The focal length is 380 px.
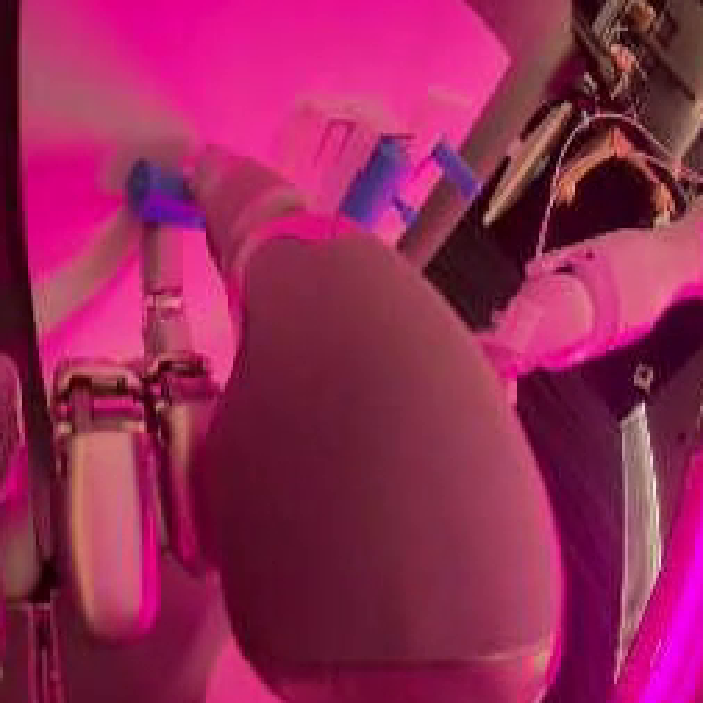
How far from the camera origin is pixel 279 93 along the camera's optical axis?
12.6 cm

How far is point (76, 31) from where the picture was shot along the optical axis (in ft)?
0.18

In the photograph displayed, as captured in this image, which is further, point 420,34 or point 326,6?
point 420,34

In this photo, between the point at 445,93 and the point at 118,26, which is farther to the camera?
the point at 445,93

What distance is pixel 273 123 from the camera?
0.14 meters

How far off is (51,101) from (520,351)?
1.501 ft

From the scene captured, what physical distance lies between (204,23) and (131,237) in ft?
0.22

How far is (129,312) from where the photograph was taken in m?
0.14

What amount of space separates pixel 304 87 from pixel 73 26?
0.309ft

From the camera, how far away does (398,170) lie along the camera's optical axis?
0.18 m

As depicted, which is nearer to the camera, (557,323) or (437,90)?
(437,90)

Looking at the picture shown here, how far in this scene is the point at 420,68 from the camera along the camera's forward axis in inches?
7.72

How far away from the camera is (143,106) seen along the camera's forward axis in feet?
0.28

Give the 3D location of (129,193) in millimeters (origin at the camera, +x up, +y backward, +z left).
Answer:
(41, -100, 69)

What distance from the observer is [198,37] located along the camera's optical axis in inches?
3.36

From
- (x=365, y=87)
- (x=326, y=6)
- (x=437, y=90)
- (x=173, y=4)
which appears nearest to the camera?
(x=173, y=4)

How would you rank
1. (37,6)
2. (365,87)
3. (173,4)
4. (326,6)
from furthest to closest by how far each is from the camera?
(365,87) → (326,6) → (173,4) → (37,6)

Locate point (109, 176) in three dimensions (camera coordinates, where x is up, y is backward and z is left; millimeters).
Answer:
(43, -91, 71)

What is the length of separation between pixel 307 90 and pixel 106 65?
86mm

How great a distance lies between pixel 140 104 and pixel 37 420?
0.14 metres

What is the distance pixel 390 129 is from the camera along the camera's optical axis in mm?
176

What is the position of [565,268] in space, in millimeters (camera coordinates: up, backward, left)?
(78, -448, -275)

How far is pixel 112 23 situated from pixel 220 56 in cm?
3.8
